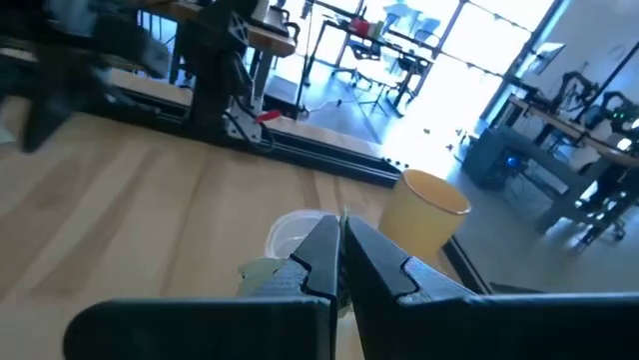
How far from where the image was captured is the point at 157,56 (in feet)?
0.84

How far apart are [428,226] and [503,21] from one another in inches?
183.87

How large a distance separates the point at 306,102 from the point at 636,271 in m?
3.32

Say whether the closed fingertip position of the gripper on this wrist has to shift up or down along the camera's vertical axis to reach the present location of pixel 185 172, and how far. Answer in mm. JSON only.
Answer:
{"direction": "up", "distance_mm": 25}

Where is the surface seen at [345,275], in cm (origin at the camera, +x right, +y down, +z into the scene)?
(0.9, 3.0, 9.9)

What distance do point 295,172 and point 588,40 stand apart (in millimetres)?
4252

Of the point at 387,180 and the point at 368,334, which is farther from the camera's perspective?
the point at 387,180

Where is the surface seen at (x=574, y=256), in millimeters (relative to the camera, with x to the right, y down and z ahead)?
(2100, 640, 2628)

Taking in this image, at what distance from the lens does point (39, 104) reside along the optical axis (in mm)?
231

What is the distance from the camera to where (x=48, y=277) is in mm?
244

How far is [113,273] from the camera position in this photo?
0.27 m

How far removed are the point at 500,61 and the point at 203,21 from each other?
4.73 metres

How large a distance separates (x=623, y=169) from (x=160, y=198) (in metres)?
3.56

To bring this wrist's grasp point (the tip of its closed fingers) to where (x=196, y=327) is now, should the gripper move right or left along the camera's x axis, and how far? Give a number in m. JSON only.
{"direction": "left", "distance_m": 0.023}

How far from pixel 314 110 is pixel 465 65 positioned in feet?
7.61

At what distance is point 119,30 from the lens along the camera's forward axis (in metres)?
0.23

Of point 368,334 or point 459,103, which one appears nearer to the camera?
point 368,334

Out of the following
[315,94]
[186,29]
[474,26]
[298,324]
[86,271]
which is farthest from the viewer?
[474,26]

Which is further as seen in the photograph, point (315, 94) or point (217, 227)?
point (315, 94)

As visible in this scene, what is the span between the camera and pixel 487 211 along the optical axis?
278.9cm

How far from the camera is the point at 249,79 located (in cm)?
46.6

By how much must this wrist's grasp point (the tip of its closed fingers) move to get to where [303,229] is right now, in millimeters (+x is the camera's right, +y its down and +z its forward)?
(-23, 26, 173)

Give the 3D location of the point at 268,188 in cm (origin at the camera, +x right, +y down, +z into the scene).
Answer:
(-6.7, 1.4, 44.6)

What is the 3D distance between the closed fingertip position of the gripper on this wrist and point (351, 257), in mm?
16

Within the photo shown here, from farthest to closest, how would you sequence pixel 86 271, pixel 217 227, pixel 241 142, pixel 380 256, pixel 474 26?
pixel 474 26 > pixel 241 142 > pixel 217 227 > pixel 86 271 > pixel 380 256

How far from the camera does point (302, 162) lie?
52.6 centimetres

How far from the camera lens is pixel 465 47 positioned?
13.796ft
